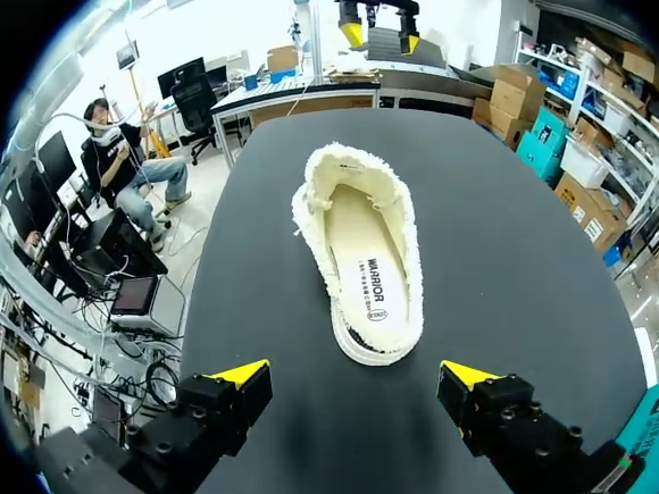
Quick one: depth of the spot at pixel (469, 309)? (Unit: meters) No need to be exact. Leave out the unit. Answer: 0.21
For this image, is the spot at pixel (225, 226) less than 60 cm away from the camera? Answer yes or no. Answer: Yes
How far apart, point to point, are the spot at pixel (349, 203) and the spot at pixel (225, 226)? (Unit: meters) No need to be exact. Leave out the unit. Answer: 0.19
